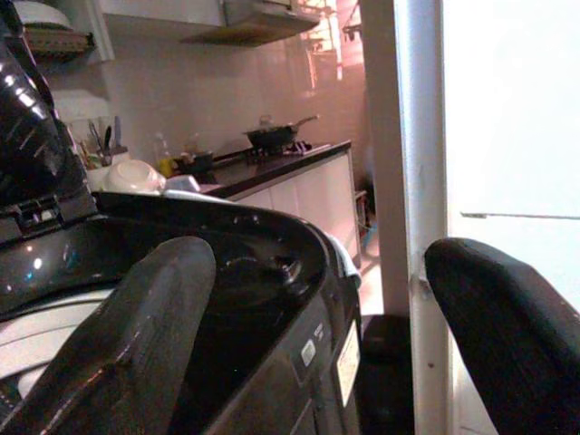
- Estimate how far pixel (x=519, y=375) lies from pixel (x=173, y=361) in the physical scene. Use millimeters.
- 65 millimeters
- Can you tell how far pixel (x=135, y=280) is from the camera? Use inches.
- 2.9 inches
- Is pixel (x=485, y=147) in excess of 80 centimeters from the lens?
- nope
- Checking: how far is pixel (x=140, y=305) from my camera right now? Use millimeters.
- 67 millimeters
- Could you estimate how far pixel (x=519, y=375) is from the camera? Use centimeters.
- 6.6 centimeters
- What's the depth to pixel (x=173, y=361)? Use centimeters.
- 7.3 centimeters
